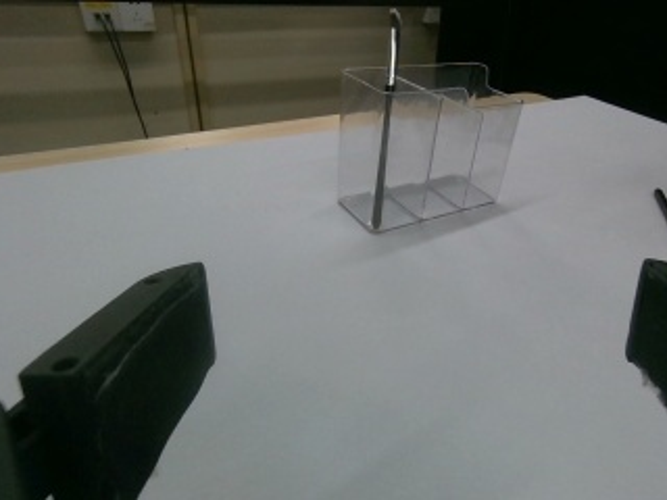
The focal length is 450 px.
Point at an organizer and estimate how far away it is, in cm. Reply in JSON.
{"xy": [447, 132], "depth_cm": 30.7}
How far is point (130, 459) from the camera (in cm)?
6.4
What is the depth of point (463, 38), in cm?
141.6
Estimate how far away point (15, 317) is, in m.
0.231
